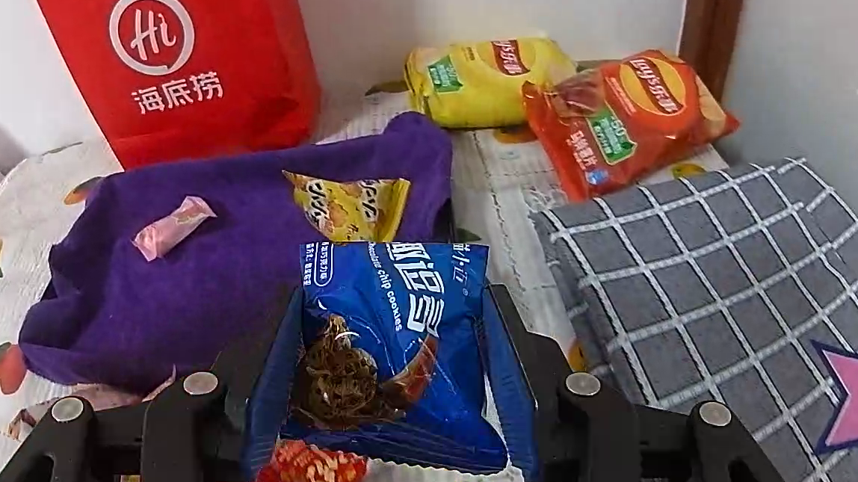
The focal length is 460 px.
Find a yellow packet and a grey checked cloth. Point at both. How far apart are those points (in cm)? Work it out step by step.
Yellow packet: pixel (368, 207), depth ≈ 31.8 cm
Grey checked cloth: pixel (700, 288), depth ≈ 23.2 cm
Difference in the image plane ≈ 21.2 cm
Depth difference = 31.8 - 23.2 = 8.6 cm
Distance = √(difference in the image plane² + depth difference²) = √(21.2² + 8.6²) = 22.9 cm
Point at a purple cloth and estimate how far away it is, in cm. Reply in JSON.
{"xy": [114, 318], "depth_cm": 30.5}
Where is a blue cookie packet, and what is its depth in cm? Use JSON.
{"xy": [389, 373], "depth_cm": 10.0}
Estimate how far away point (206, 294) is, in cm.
31.6
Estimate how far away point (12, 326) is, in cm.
30.4
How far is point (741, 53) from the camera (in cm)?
42.8
